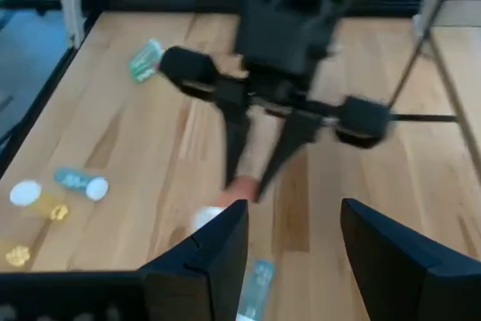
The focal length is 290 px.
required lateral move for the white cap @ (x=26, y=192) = Left
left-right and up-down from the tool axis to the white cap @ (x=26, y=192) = 11 in left and 3 in down
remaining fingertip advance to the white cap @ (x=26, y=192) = 7 in
